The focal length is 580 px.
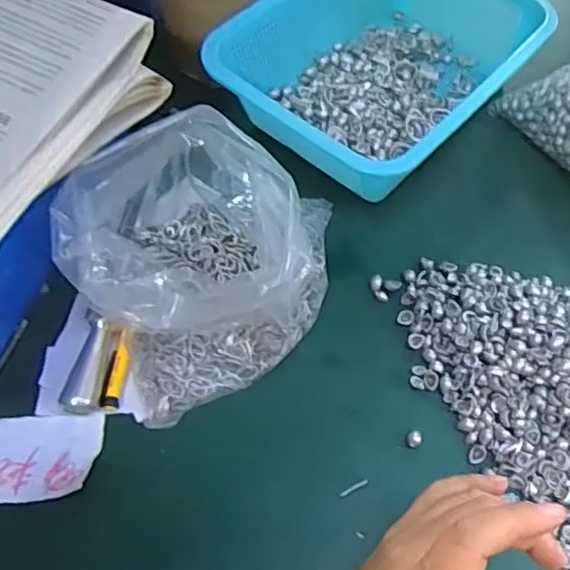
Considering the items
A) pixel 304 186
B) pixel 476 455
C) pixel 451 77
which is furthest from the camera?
pixel 451 77

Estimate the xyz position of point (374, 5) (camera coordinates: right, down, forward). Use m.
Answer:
(0.092, -0.267, 0.568)

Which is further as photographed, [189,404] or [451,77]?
[451,77]

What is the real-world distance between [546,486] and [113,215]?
1.125 ft

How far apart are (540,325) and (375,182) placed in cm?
16.8

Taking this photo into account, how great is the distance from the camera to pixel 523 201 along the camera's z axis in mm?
478

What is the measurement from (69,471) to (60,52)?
24.9 cm

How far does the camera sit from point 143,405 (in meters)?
0.402

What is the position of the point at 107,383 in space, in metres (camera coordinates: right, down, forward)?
(-0.110, 0.066, 0.414)

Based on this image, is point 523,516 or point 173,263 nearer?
point 523,516

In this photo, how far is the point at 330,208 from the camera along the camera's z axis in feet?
1.567

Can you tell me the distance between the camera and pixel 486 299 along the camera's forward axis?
409 mm

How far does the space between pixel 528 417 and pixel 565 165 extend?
0.764ft

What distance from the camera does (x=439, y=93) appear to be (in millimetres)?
525

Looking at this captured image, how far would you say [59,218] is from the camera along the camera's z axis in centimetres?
39.5

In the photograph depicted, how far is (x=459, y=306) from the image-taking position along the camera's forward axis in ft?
1.348

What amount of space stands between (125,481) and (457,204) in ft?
1.076

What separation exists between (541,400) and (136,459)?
0.887 feet

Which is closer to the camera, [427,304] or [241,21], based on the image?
[427,304]

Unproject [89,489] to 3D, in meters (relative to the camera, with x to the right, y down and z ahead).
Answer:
(-0.113, 0.127, 0.383)

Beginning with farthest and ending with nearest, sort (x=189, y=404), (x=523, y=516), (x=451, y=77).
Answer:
(x=451, y=77) → (x=189, y=404) → (x=523, y=516)

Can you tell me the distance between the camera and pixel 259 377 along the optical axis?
0.406 m

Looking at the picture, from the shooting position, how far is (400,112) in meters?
0.512
